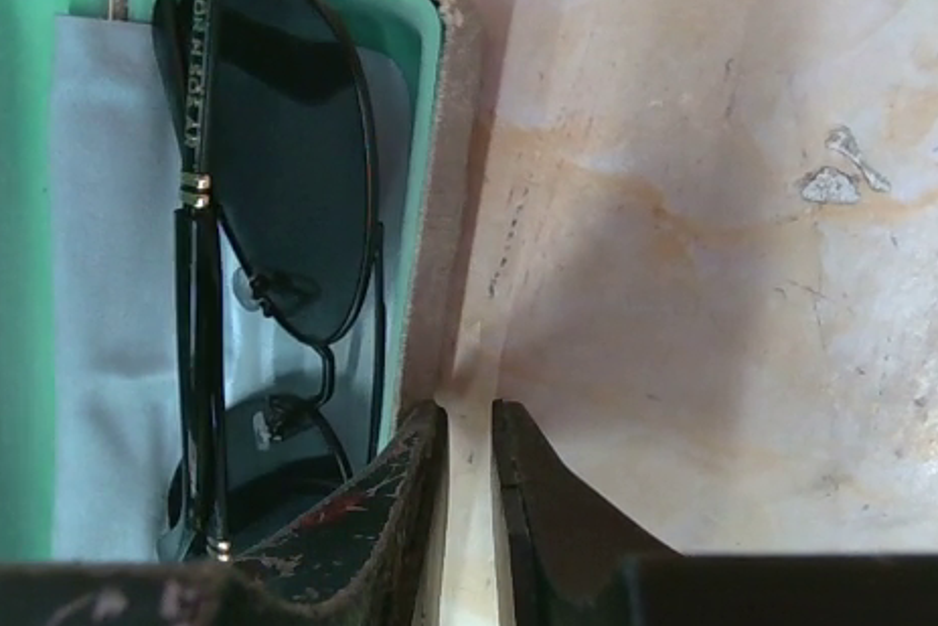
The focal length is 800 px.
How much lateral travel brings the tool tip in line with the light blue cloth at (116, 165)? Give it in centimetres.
5.8 cm to the left.
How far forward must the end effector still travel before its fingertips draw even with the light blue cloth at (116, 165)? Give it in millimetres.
22 mm.
